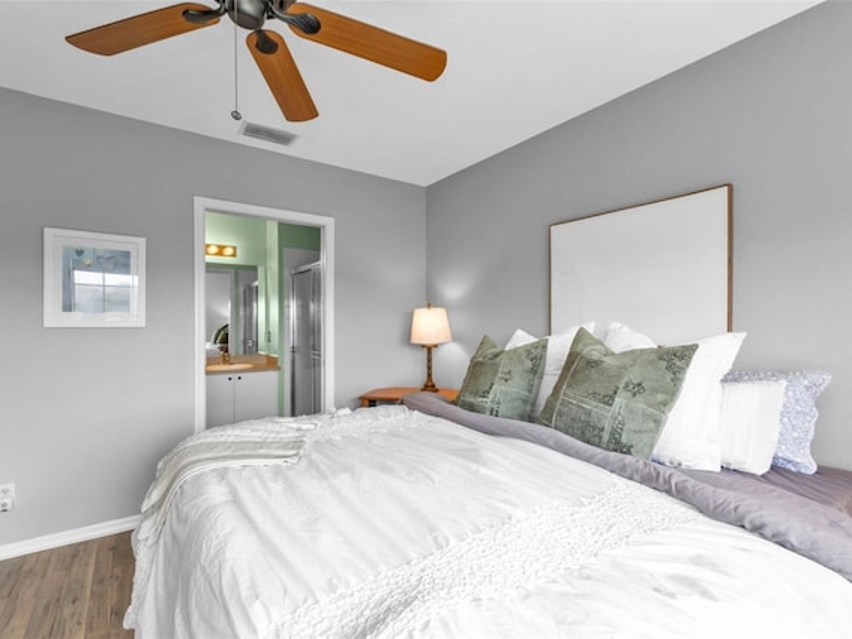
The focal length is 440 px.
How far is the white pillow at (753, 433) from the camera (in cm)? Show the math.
Endpoints: (755, 380), (748, 474)
Actual size ≈ 34.8 cm
Apparent size = √((755 − 748)² + (474 − 380)²) = 94 px
Depth = focal length × actual size / apparent size = 440 × 34.8 / 94 = 162.9 cm
